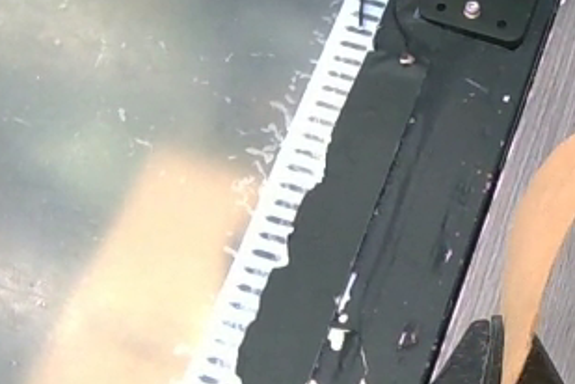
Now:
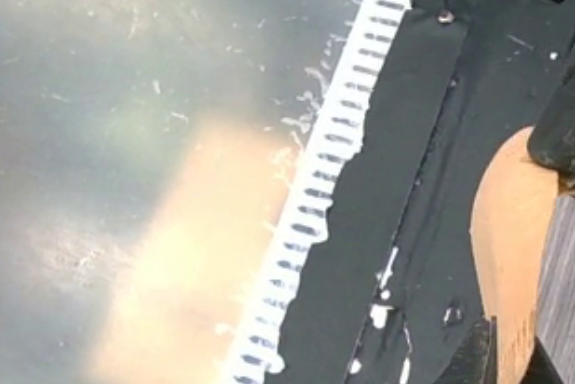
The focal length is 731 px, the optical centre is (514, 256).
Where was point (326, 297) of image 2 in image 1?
[286, 319]
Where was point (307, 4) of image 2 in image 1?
[274, 42]
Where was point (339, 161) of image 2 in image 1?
[301, 190]
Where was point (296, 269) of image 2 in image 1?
[256, 292]
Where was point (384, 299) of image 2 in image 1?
[341, 322]
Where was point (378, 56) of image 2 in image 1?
[341, 93]
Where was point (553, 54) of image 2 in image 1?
[506, 97]
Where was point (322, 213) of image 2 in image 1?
[283, 239]
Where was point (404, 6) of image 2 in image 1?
[367, 47]
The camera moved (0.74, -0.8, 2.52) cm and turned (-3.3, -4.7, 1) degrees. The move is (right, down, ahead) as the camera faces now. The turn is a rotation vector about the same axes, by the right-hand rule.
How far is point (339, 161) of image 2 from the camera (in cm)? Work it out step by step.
In image 1: (301, 190)
Lens distortion: small
Corrected for the turn = (301, 190) rotated by (3.3, 4.7, -1) degrees = (362, 152)
Shift in x = 362 − 339 = 23 px
Pixels from centre = 362 − 514 = -152 px
Depth = (focal length × move right − pixels from centre × move ahead) / shift = (731 × 0.74 − (-152) × 2.52) / 23 = (540.94 − (-383.04)) / 23 = 923.98 / 23 = 40.2 cm
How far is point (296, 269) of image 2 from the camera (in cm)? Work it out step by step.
In image 1: (256, 292)
Lens distortion: small
Corrected for the turn = (256, 292) rotated by (3.3, 4.7, -1) degrees = (322, 253)
Shift in x = 322 − 296 = 26 px
Pixels from centre = 322 − 514 = -192 px
Depth = (focal length × move right − pixels from centre × move ahead) / shift = (731 × 0.74 − (-192) × 2.52) / 26 = (540.94 − (-483.84)) / 26 = 1024.78 / 26 = 39.4 cm
